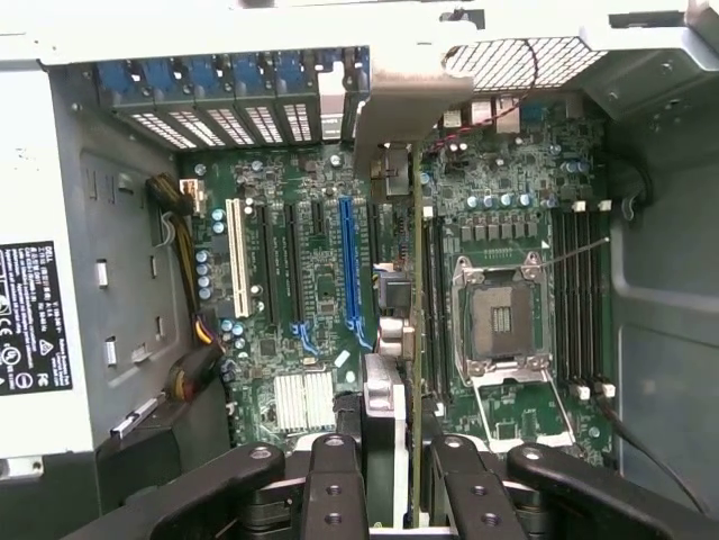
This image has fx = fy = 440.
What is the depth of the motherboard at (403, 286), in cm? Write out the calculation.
Real size ≈ 31.8 cm
Edge pixels: (199, 289), (608, 283)
Apparent size = √((608 − 199)² + (289 − 283)²) = 409 px
Depth = focal length × real size / apparent size = 440 × 31.8 / 409 = 34.2 cm
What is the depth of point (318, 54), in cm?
21.4
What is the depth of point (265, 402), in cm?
34.0
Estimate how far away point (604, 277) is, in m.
0.35
